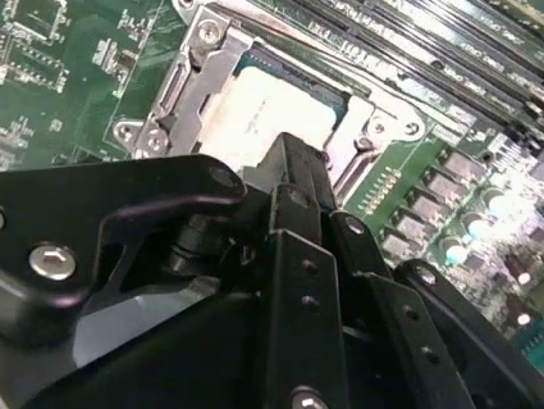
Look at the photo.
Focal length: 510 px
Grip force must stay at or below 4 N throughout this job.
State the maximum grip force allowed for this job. 4 N
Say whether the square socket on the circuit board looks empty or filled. The socket looks filled, with a pale metallic square sitting in it.
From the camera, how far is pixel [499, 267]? about 22.1 cm
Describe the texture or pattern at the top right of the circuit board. Long parallel strips run diagonally across it like stripes.
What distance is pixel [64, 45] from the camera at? about 18.2 cm
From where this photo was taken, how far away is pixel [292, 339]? about 7.4 cm
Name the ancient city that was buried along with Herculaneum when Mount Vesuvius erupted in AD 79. The city was Pompeii.
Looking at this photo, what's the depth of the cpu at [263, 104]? about 18.2 cm
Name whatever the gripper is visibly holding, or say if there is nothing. Nothing that can be seen
